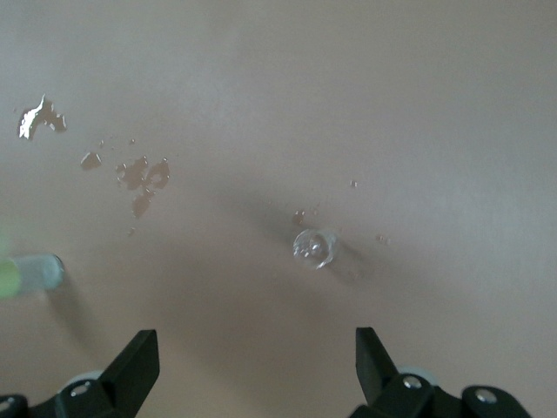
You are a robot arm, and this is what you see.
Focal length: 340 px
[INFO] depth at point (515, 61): 419 millimeters.
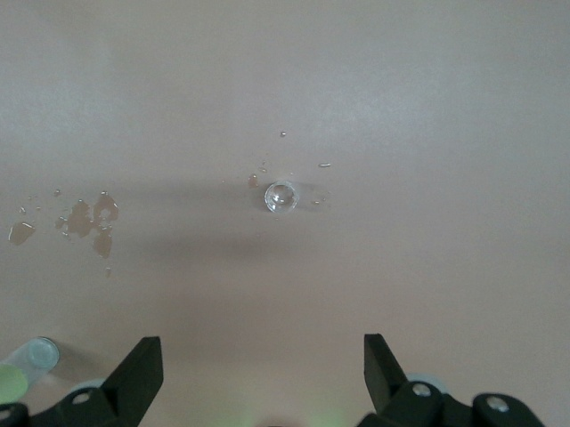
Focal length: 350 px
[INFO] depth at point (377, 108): 569 millimeters.
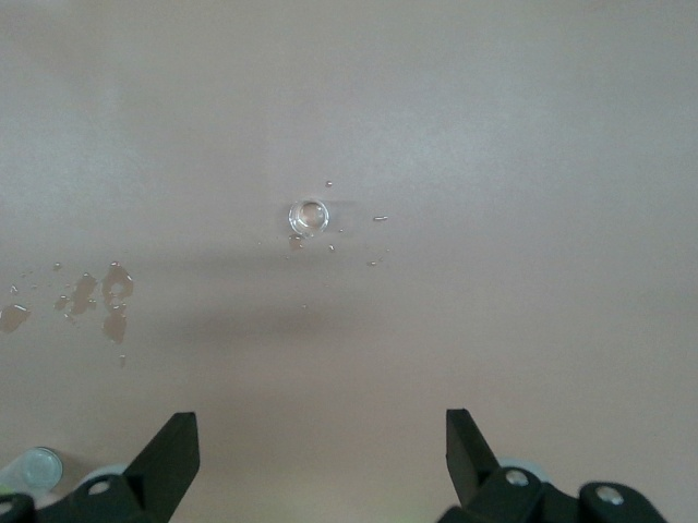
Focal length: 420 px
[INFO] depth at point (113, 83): 579 millimeters.
